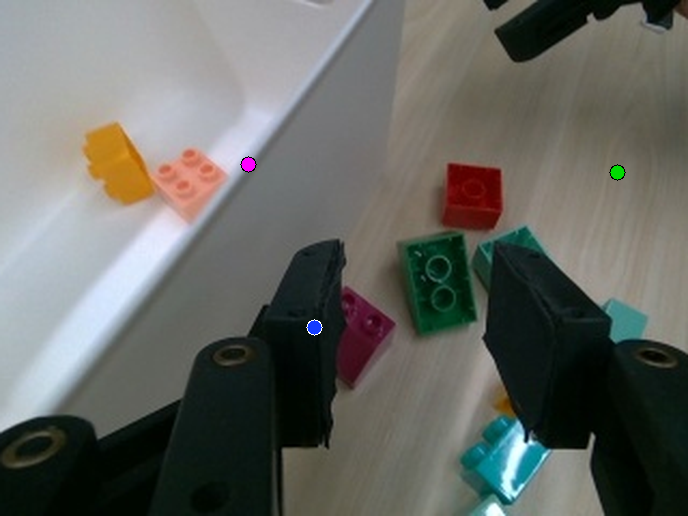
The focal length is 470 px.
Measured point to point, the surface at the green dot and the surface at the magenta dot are 0.276 m apart.
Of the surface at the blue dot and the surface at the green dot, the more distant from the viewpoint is the surface at the green dot.
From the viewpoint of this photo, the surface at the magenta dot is 0.112 m away.
